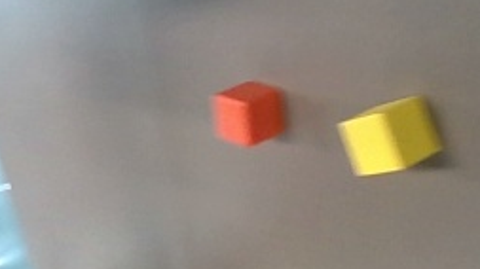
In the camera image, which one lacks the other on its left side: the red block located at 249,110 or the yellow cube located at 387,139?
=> the red block
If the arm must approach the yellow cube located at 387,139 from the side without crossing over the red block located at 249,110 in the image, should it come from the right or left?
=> right
